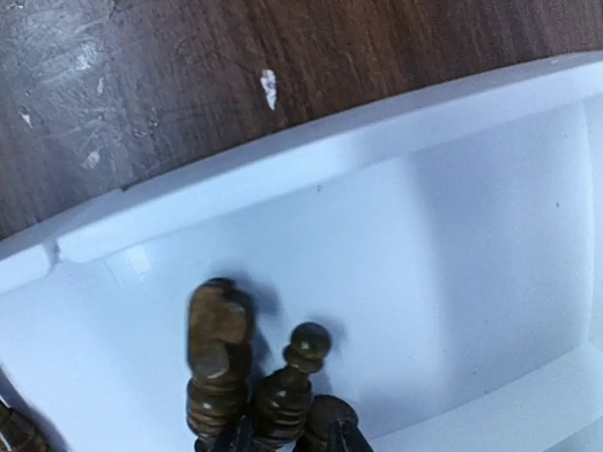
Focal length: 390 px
Along the camera's viewing axis, pixel 154,289 is 9.4 centimetres out.
Along the camera's viewing axis, pixel 192,296 is 9.3 centimetres out.
Along the camera's viewing axis, pixel 552,387 is 10.9 centimetres out.
